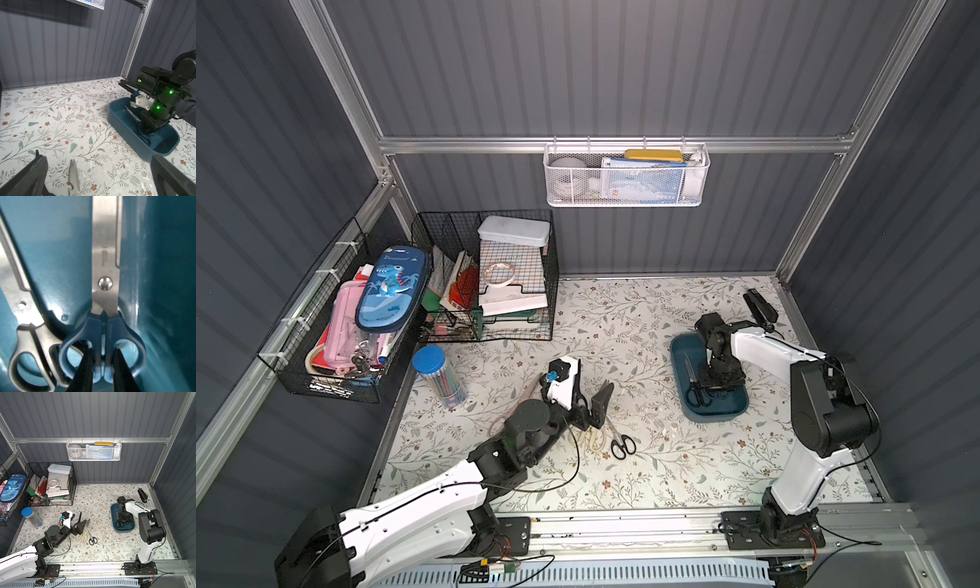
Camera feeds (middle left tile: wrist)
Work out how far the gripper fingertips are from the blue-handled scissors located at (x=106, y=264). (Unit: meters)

The blue-handled scissors located at (x=106, y=264) sits 0.07 m from the gripper's fingertips.

